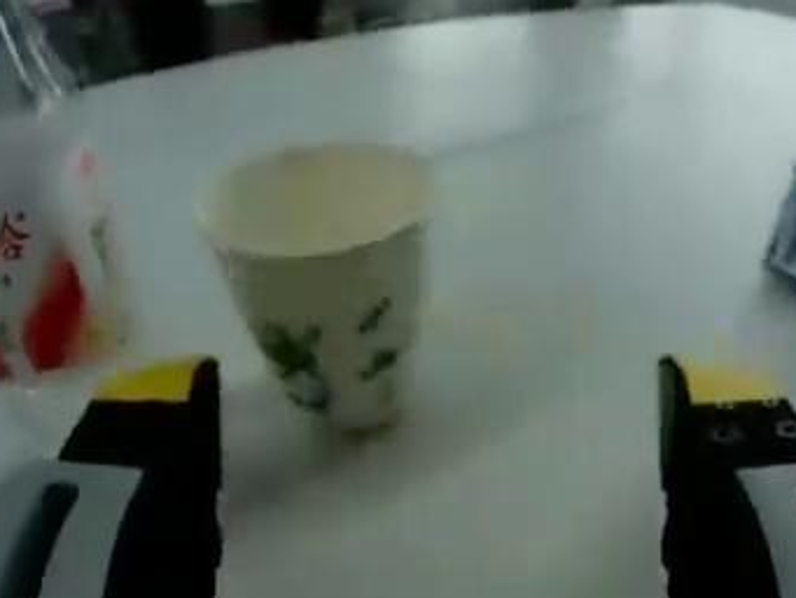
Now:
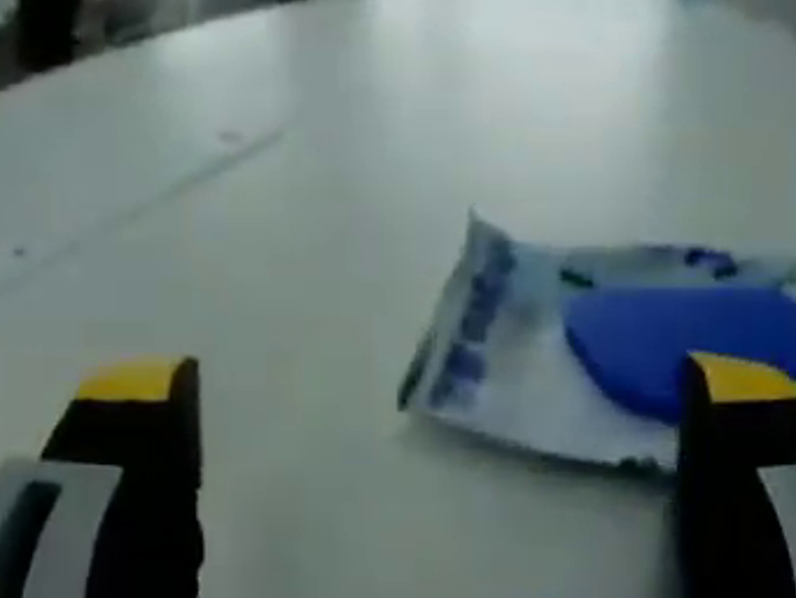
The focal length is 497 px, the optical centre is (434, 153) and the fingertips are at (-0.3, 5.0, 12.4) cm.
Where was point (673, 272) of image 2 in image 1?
out of view
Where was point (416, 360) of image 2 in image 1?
[774, 238]
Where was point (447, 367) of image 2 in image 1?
[791, 245]
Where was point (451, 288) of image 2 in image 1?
[788, 202]
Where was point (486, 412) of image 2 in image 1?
out of view
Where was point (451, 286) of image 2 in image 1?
[788, 201]
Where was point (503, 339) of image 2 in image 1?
out of view
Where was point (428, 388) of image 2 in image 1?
[782, 254]
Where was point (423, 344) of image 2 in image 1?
[776, 230]
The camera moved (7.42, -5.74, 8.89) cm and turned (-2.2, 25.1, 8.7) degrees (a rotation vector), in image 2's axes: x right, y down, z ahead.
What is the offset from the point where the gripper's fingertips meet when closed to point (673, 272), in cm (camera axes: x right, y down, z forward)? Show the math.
Match in image 1: out of view, so can't triangulate
Depth by eye: about 21.3 cm
Right of the camera: about 11.4 cm
Down from the camera: about 5.7 cm
Offset = (right, down, depth) - fingertips = (11.4, 5.7, 21.3) - (-0.3, 5.0, 12.4) = (11.7, 0.7, 8.9) cm
Is that point where the fingertips would close? no
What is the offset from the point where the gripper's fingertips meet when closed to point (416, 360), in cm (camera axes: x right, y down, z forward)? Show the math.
Match in image 1: (774, 238)
Lens distortion: large, but it has little effect on this depth
Corrected for the turn = (774, 238) rotated by (2.2, -25.1, -8.7) degrees = (521, 177)
Disparity in y = 177 - 360 = -183 px
Pixels from centre = 177 - 153 = 24 px
Depth = (focal length * move down - pixels from centre * move ahead) / disparity = (497 * (-5.74) - 24 * 8.89) / (-183) = (-2852.78 - 213.36) / (-183) = -3066.14 / (-183) = 16.8 cm
Right of the camera: about -0.7 cm
Down from the camera: about 7.4 cm
Offset = (right, down, depth) - fingertips = (-0.7, 7.4, 16.8) - (-0.3, 5.0, 12.4) = (-0.4, 2.4, 4.4) cm
Is that point where the fingertips would close? no
